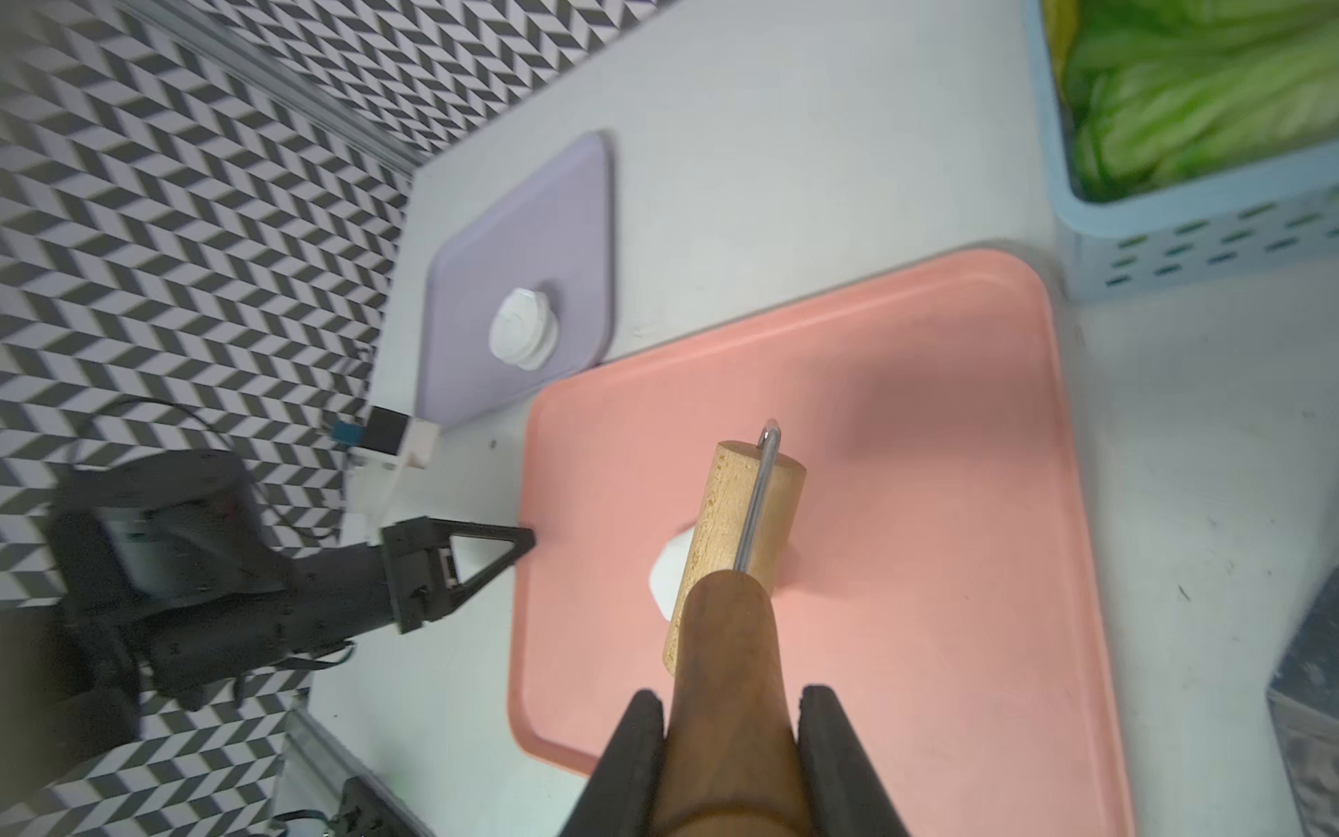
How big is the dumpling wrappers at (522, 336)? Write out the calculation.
True size ~ 6.7 cm
Edges: (513, 365), (538, 291)
Apparent size = sqrt((538 - 513)**2 + (365 - 291)**2) = 78 px
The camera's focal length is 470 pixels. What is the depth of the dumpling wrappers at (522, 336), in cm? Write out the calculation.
Depth = focal length * true size / apparent size = 470 * 6.7 / 78 = 40.4 cm
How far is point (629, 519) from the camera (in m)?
0.335
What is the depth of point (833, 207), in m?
0.294
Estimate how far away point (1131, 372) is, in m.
0.199
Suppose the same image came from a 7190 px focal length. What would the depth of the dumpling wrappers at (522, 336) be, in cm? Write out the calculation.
Depth = focal length * true size / apparent size = 7190 * 6.7 / 78 = 617.6 cm
